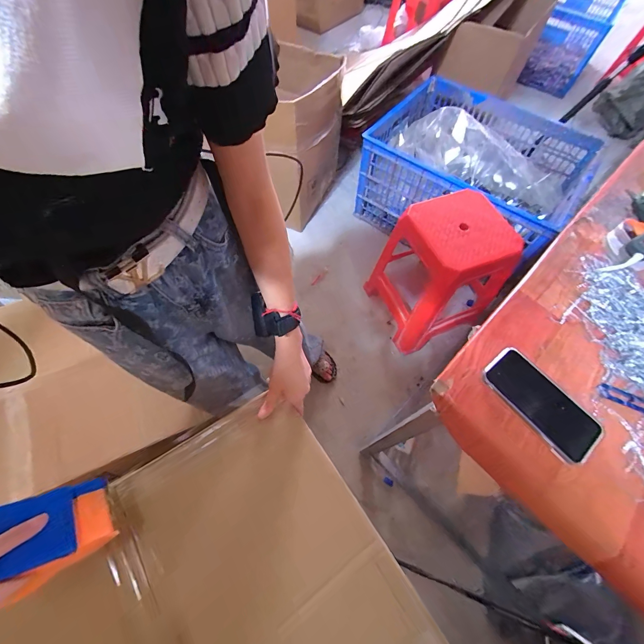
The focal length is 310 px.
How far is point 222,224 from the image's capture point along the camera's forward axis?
0.404m

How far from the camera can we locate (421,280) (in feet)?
5.060

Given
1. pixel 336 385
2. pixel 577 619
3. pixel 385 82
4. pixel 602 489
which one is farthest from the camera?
pixel 385 82

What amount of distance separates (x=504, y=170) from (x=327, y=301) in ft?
3.202

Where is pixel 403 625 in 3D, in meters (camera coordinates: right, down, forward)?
(0.099, 0.370, 0.378)

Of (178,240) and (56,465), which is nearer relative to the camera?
(178,240)

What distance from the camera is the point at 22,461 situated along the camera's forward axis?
0.682 metres

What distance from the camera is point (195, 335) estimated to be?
488 mm

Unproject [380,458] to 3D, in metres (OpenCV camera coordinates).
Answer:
(0.181, 0.425, 0.963)

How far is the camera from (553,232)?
1.015 m

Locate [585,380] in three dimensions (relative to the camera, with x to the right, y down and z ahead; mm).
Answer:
(373, 83, 439)

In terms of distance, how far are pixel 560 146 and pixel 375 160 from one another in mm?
790

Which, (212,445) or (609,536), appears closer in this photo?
(609,536)

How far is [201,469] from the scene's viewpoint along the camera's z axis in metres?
0.466

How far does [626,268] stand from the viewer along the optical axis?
0.516m

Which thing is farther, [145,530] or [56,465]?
[56,465]

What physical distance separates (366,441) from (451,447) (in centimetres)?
31.0

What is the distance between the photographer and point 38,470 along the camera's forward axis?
678 millimetres

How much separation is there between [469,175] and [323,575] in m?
1.515

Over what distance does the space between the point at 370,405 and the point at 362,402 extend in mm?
34

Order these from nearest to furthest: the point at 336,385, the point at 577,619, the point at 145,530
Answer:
the point at 145,530
the point at 577,619
the point at 336,385

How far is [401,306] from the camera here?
1202 mm

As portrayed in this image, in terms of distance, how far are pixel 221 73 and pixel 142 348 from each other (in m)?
0.331
